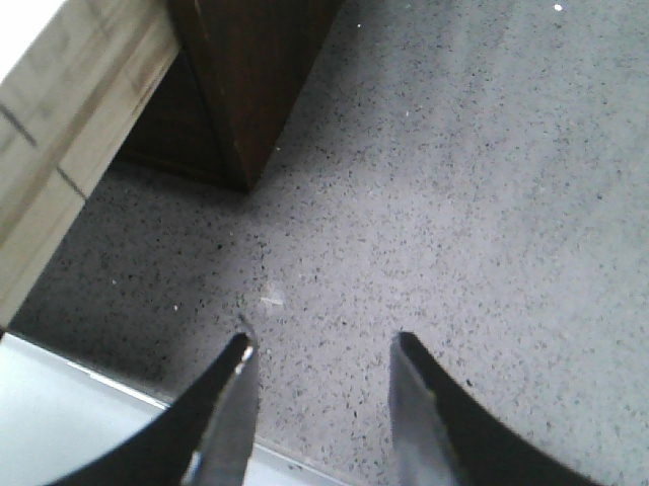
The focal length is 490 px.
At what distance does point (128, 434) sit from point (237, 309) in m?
0.08

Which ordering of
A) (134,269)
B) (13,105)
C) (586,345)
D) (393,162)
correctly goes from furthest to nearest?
(393,162), (134,269), (586,345), (13,105)

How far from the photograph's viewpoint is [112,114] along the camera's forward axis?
0.20 metres

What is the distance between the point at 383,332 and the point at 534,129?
0.18 metres

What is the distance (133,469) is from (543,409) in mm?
243

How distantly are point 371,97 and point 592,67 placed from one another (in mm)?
167

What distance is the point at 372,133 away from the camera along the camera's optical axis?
34.7 centimetres

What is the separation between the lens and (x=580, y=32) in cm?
38.9

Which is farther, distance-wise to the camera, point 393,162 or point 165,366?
point 393,162

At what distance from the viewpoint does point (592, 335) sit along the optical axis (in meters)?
0.28

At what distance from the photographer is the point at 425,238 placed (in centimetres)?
30.7

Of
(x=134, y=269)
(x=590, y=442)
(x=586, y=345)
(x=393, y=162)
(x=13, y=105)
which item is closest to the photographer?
(x=13, y=105)

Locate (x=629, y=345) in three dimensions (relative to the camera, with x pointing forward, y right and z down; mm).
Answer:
(272, 163, 62)

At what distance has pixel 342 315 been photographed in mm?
285

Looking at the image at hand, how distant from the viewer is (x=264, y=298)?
0.954 ft

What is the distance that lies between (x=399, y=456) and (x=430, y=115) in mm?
287

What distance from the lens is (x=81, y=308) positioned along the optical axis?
0.957ft

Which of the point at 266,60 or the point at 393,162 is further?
the point at 393,162

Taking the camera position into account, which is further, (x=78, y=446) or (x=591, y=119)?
(x=591, y=119)

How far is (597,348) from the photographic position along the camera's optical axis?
272 mm

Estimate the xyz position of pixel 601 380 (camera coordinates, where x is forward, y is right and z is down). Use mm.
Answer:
(264, 144, 78)

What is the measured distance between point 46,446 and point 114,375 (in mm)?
45

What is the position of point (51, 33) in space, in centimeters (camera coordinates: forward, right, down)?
(15.5, -8.6, -6.2)
